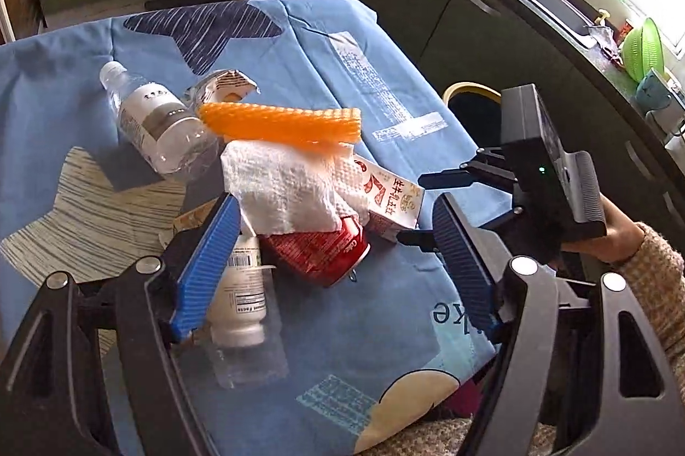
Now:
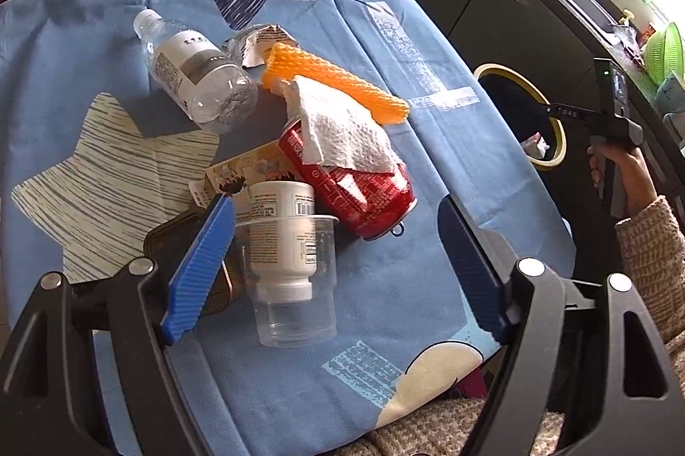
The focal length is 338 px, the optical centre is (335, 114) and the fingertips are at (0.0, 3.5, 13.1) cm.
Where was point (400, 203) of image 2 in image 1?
[350, 253]
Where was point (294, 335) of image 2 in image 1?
[249, 377]
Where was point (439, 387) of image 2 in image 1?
[416, 414]
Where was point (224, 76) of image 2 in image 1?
[183, 130]
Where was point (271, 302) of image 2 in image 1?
[231, 346]
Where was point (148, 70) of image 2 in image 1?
[116, 123]
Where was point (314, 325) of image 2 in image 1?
[266, 369]
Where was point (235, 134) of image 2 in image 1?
[200, 184]
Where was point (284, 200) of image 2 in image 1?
[237, 252]
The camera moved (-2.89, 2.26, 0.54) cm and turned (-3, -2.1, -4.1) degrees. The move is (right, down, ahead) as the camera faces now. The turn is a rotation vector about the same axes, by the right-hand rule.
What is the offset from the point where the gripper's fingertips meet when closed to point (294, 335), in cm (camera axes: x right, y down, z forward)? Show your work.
Match in image 1: (249, 377)
Lens distortion: too large to triangulate
Depth ≈ 18.3 cm
Right of the camera ≈ -2.6 cm
Down from the camera ≈ 14.3 cm
From the fingertips = (right, down, depth) - fingertips = (-2.6, 14.3, 18.3) - (0.0, 3.5, 13.1) = (-2.6, 10.8, 5.2) cm
Between the fingers? no
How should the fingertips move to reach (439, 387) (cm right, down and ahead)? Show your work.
Match in image 1: (416, 414)
Lens distortion: too large to triangulate
Depth ≈ 20.3 cm
Right of the camera ≈ 8.8 cm
Down from the camera ≈ 23.0 cm
From the fingertips = (right, down, depth) - fingertips = (8.8, 23.0, 20.3) - (0.0, 3.5, 13.1) = (8.8, 19.5, 7.2) cm
Between the fingers? no
